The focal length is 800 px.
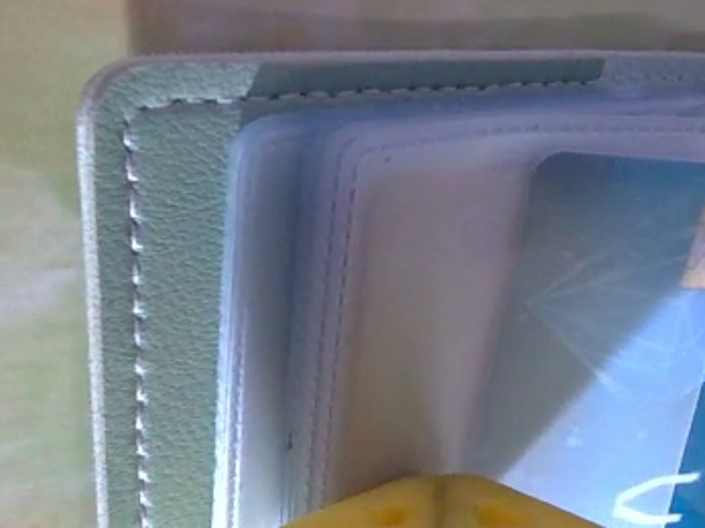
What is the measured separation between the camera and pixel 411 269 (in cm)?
8.0

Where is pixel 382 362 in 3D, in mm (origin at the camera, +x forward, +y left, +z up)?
(83, -3, -10)

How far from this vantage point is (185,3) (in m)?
0.069

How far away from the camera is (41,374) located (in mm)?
77

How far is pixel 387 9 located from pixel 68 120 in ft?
0.103

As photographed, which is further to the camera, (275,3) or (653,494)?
(653,494)

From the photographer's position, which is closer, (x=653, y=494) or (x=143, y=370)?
(x=143, y=370)

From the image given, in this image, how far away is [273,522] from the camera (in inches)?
3.37

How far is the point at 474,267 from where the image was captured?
3.35 inches

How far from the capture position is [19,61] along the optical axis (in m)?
0.065

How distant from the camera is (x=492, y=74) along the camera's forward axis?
83mm

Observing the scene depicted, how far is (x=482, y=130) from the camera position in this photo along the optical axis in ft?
0.257

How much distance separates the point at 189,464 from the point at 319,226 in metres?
0.027

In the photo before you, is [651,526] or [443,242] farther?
[651,526]

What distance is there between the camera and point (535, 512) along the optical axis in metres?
0.080

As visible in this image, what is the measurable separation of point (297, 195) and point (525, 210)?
0.091 ft

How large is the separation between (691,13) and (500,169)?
1.57 inches

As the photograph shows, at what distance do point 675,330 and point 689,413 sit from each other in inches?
0.57

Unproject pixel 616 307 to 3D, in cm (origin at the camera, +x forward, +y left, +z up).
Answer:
(9.6, -3.3, -0.5)

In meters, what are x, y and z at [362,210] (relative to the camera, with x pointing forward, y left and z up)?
(0.072, -0.001, 0.005)
